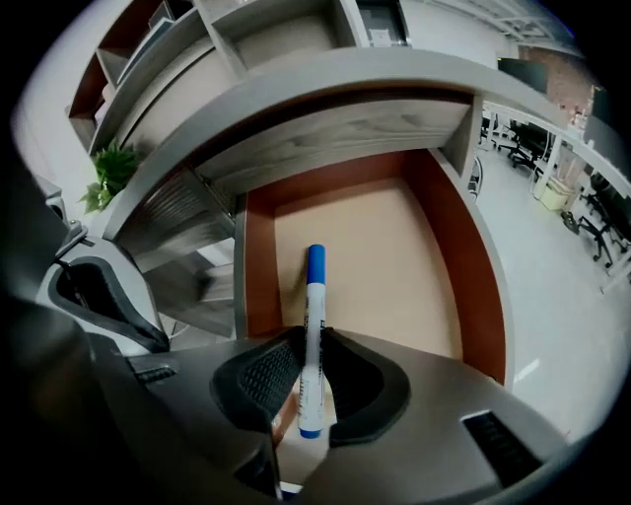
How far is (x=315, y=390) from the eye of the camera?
90mm

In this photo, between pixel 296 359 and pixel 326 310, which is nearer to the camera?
pixel 296 359

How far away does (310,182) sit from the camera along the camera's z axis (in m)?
0.157

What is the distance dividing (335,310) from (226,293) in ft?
1.908

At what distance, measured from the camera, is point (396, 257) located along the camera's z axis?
13.4 cm

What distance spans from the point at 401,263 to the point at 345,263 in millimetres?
55

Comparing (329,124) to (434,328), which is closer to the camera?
(329,124)

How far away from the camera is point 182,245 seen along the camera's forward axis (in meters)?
0.132

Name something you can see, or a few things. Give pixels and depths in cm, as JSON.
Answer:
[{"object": "white marker", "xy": [313, 296], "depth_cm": 11.6}, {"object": "drawer", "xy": [394, 248], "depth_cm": 13.8}]

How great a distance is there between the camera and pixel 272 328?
121mm

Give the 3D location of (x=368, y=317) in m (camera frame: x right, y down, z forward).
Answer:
(0.049, 0.060, 0.126)

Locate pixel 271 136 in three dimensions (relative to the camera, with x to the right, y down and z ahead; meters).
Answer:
(-0.027, -0.071, 0.076)

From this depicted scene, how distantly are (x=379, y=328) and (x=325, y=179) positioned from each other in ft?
0.529

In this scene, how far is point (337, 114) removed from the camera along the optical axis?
0.068 m

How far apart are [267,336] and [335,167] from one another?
160 mm

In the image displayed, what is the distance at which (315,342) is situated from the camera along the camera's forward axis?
0.102 metres

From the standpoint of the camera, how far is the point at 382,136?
0.087 metres
